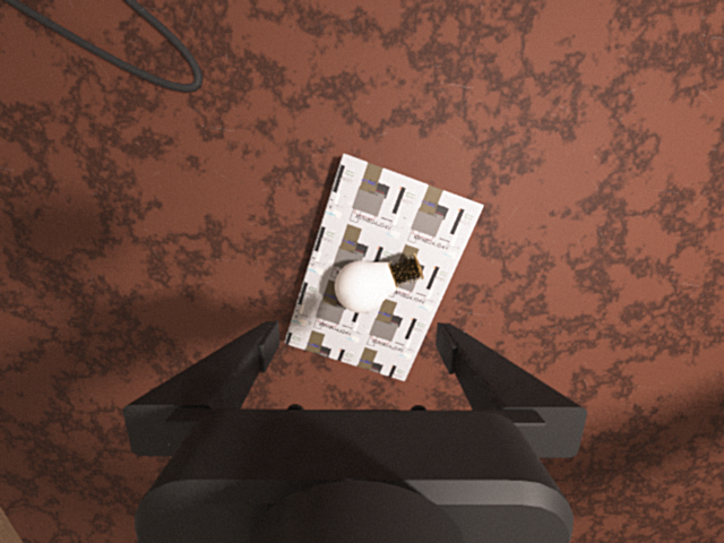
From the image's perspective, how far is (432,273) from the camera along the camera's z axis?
29.0 centimetres

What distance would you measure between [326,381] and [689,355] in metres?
0.409

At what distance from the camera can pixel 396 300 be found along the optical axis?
298 millimetres

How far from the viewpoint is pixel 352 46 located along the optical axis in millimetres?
259

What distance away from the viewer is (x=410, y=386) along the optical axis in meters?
0.350

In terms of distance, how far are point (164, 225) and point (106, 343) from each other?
6.32 inches

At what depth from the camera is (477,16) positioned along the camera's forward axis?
0.252 meters

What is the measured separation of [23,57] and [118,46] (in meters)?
0.087

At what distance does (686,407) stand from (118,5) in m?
0.710

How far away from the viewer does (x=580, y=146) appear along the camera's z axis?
278 mm

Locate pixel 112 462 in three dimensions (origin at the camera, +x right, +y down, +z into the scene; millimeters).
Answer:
(-322, 246, 386)

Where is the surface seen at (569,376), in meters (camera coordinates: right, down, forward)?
(0.238, 0.120, 0.343)

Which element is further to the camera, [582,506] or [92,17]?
[582,506]

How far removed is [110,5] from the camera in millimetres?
253

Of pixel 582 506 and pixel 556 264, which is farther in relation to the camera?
pixel 582 506

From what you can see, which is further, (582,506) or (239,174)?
(582,506)

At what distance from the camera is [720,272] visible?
0.308 metres
